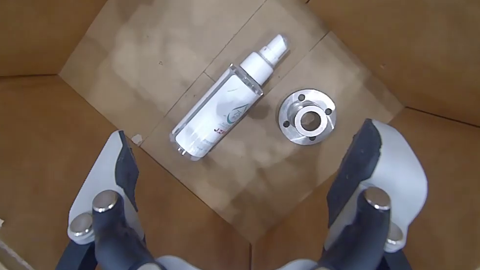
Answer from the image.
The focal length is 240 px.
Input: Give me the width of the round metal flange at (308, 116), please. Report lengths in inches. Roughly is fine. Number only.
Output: 2
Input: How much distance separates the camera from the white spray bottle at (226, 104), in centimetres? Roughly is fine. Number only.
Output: 21
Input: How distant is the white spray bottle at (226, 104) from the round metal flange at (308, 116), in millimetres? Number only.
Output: 82
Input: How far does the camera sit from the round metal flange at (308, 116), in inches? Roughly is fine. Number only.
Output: 9
